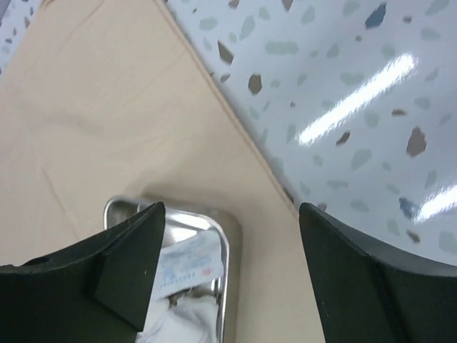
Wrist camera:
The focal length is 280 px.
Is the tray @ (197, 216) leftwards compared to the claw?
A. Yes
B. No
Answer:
A. Yes
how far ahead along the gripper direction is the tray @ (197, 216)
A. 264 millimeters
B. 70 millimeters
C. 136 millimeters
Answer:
B. 70 millimeters
